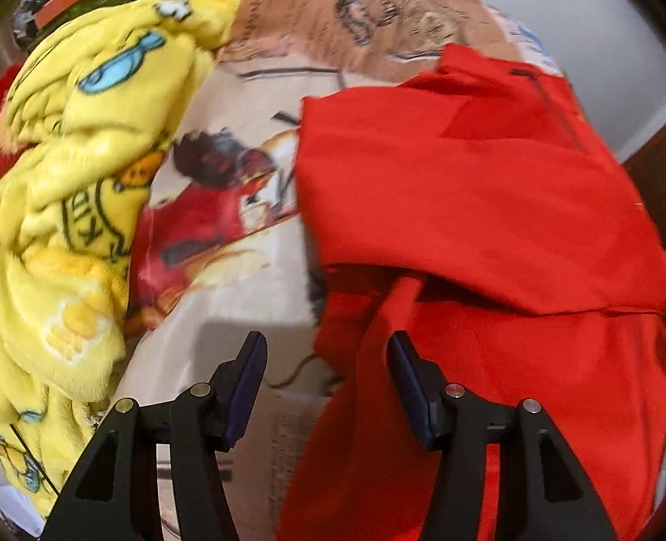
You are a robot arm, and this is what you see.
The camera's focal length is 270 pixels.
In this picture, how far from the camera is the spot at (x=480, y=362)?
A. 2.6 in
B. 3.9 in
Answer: B
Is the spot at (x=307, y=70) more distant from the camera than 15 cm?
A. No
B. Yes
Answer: B
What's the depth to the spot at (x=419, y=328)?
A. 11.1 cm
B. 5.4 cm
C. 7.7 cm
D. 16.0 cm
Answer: A
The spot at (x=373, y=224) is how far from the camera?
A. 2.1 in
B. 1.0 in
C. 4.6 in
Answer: C
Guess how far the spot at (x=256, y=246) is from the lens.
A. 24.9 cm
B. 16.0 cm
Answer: B
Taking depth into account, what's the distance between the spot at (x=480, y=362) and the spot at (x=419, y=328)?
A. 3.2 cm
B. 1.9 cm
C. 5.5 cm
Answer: A
